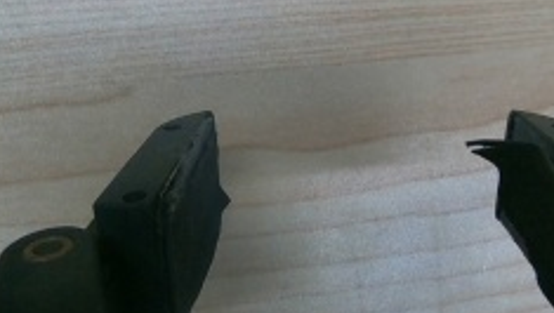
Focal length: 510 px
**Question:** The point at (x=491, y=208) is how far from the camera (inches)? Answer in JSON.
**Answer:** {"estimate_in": 5.1}

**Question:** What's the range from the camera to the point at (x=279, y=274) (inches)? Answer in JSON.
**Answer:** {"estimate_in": 4.8}

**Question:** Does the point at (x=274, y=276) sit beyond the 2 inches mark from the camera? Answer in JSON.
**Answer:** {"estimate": true}

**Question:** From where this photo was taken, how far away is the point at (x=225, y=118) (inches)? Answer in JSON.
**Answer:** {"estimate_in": 4.6}

